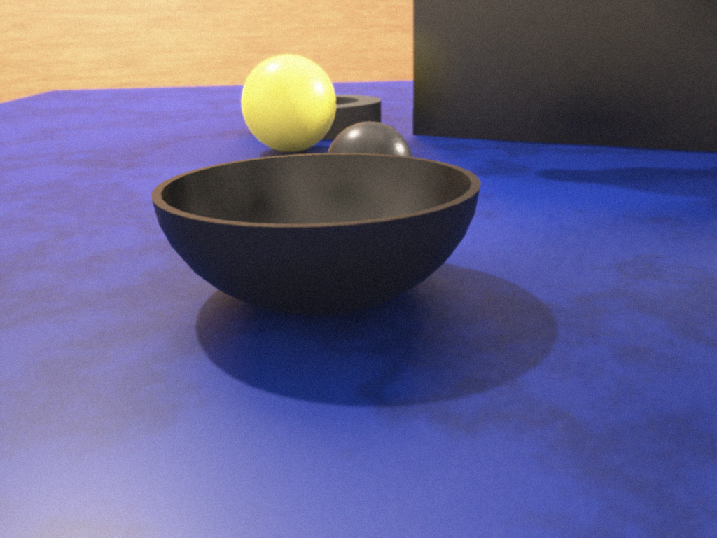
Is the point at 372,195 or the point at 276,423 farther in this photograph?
the point at 372,195

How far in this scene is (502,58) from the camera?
510 mm

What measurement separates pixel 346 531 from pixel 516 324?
0.335ft

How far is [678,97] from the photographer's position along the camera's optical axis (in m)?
0.464

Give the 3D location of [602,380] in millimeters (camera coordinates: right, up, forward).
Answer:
(62, -28, 177)

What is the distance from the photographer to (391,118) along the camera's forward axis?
0.663 m

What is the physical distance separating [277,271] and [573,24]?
379 mm

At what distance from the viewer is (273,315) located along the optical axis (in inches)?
8.69

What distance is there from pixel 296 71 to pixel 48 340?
30.4cm

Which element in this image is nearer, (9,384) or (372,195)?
(9,384)

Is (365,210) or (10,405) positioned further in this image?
(365,210)

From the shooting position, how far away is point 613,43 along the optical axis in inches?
18.59

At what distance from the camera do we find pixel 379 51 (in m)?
3.349

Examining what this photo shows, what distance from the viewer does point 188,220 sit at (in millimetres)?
191

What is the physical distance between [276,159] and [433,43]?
0.987 feet

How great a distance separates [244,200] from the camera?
267 millimetres

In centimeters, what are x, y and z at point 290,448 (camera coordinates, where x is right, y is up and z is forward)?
(-1.5, -3.9, 15.1)
